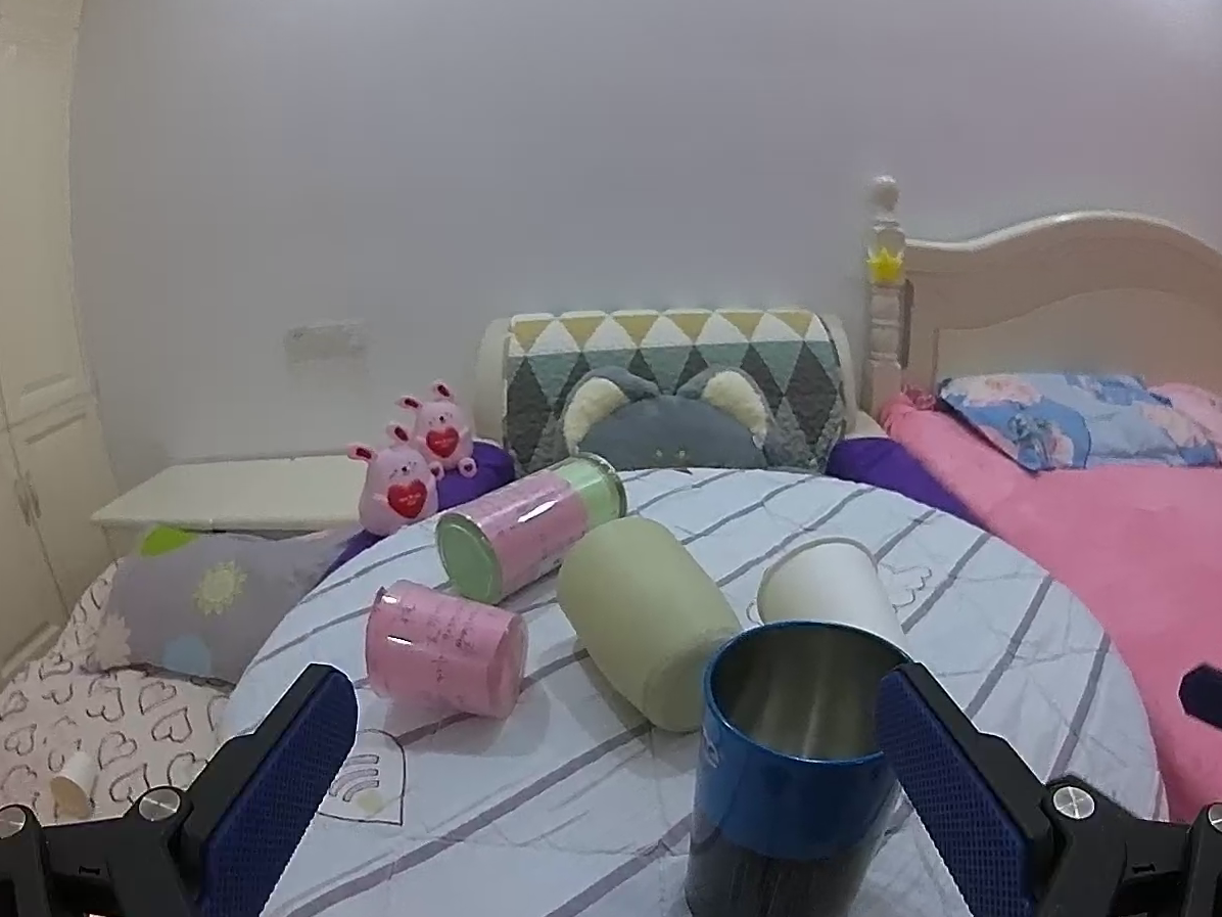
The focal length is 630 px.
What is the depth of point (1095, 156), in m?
1.058
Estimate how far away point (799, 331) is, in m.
1.206
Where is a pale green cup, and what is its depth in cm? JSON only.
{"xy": [651, 615], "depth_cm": 29.1}
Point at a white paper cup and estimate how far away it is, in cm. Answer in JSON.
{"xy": [827, 579], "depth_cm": 30.3}
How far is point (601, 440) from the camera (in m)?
1.086
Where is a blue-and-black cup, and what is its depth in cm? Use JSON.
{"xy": [792, 786], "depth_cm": 14.1}
